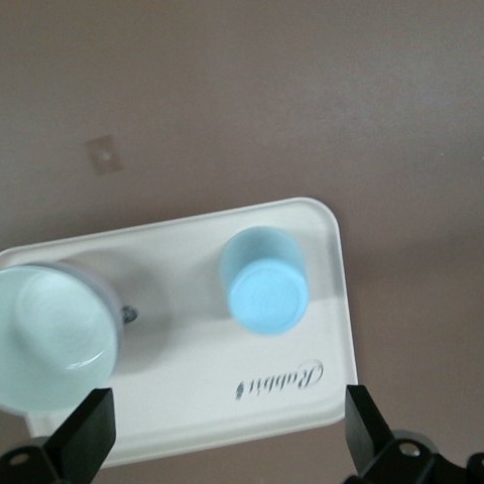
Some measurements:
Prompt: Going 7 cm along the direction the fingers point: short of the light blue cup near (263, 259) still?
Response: yes

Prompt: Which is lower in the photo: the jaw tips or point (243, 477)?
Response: point (243, 477)

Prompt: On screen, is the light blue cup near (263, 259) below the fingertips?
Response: no

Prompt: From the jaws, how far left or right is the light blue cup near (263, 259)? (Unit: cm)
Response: right by 1.5 cm

